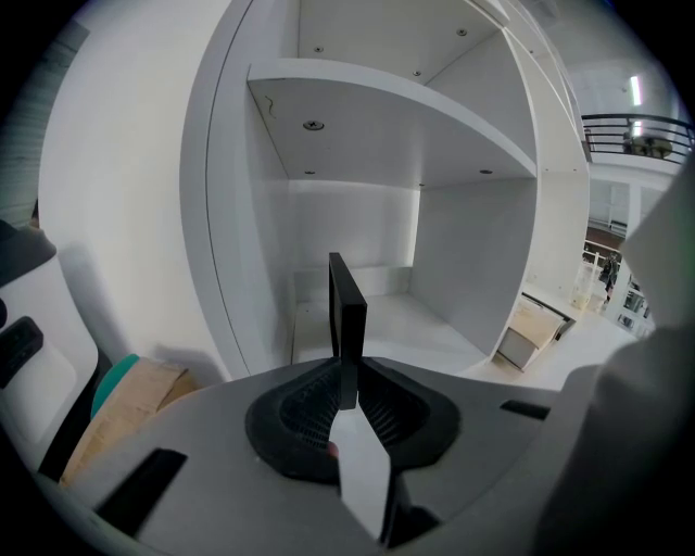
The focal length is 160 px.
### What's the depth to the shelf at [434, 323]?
About 26.2 cm.

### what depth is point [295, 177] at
23.1 cm from the camera.

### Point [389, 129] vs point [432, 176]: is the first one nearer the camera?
Yes

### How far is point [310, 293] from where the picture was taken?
It's 32.5 cm away.

